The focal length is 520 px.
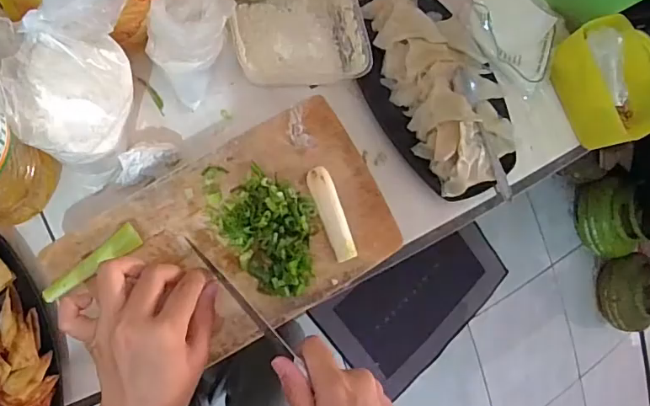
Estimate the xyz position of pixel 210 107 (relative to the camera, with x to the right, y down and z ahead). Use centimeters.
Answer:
(-9.4, -8.2, 43.5)

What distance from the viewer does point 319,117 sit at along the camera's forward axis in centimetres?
40.0

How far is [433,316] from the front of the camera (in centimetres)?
143.9

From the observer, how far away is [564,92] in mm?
551

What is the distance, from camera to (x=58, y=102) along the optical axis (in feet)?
1.00

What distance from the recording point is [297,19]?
465 mm

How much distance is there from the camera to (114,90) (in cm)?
33.1

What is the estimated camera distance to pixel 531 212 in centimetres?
161.4

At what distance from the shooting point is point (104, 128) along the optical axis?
33.7 cm

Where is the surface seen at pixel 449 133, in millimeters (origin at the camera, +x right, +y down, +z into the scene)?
(120, -66, 475)

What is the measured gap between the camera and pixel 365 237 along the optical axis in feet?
1.29
